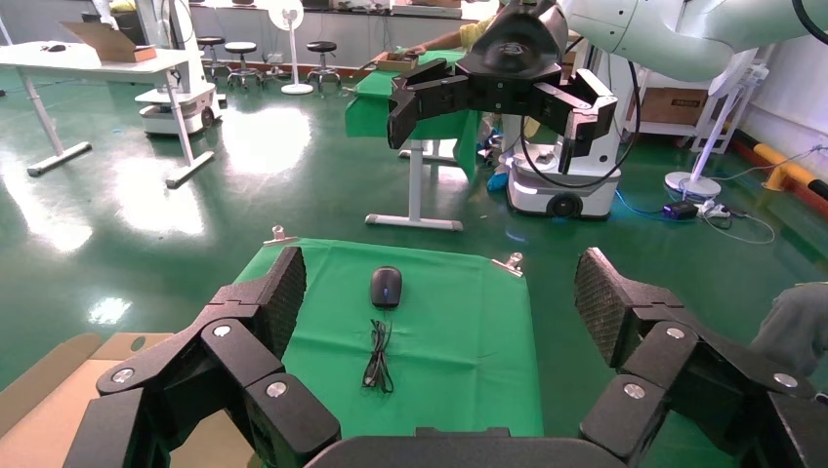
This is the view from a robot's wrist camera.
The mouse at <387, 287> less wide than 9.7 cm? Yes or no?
Yes

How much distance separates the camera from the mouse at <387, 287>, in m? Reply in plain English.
From the viewpoint of this photo, the mouse at <387, 287> is 0.851 m away.

